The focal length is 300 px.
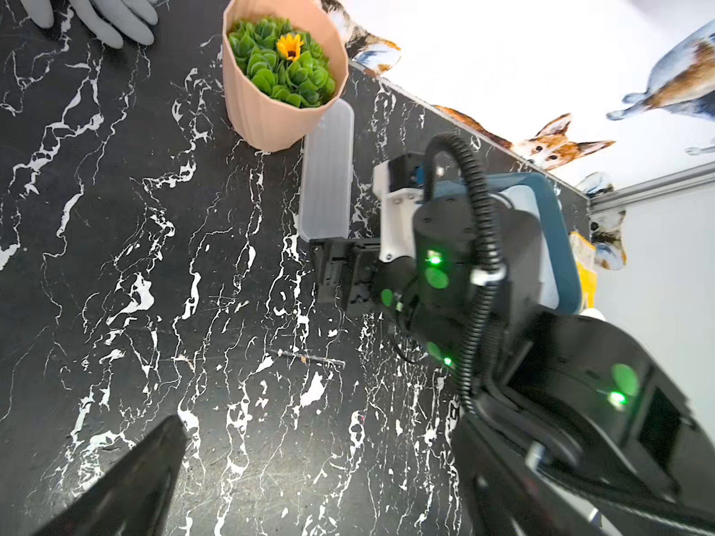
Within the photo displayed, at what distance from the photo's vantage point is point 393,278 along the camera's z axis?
26.0 centimetres

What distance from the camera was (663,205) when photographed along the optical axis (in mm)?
744

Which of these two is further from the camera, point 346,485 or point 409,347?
point 409,347

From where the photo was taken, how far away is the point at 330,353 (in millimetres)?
408

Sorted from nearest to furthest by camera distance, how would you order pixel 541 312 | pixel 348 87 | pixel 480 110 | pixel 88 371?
pixel 541 312
pixel 88 371
pixel 348 87
pixel 480 110

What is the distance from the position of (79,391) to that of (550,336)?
40.6 centimetres

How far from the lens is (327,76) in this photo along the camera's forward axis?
32.1cm

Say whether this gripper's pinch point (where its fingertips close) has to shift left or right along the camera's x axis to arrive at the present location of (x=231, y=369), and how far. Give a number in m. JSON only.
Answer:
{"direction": "left", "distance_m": 0.139}

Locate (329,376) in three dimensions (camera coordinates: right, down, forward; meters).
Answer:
(-0.040, 0.136, 0.403)

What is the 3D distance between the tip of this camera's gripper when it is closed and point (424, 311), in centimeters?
12.9

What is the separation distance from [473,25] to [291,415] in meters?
0.577

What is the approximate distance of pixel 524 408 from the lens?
0.574ft

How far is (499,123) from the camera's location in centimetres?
63.3

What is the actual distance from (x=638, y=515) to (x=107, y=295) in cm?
42.2

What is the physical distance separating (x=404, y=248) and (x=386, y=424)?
27.4 centimetres

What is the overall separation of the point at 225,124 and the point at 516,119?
54.5cm

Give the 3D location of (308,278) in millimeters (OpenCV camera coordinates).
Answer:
(-69, 14, 407)

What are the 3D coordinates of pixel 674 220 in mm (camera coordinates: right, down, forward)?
(668, -95, 724)

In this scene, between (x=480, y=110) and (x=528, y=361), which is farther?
(x=480, y=110)

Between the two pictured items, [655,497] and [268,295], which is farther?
[268,295]

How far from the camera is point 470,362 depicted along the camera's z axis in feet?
0.609

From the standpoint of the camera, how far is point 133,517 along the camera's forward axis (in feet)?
0.200

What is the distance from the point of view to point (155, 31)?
34.6 cm

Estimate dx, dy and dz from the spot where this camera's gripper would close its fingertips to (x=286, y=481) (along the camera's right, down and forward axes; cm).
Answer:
(-7.5, 19.3, 26.4)

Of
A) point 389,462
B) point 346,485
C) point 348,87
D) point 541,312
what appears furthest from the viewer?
point 348,87

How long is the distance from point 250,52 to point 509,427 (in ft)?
1.178

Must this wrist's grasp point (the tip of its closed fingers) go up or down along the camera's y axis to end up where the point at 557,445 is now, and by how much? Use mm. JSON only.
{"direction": "down", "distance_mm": 32}
